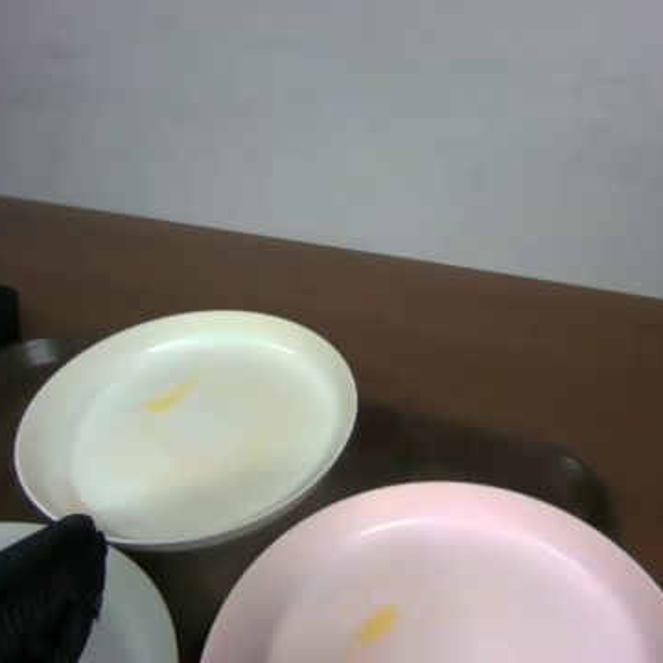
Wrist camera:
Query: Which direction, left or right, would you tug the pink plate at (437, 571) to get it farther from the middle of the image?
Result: Right.
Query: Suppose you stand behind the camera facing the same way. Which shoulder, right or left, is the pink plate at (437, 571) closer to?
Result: Right.
